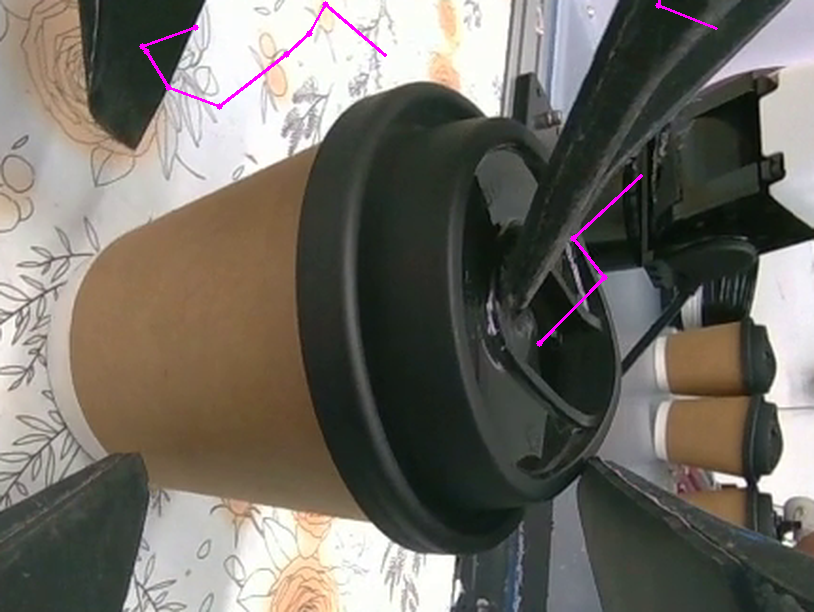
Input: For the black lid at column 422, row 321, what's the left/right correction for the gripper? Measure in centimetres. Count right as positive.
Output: +0.9
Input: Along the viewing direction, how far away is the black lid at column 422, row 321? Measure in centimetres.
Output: 10.8
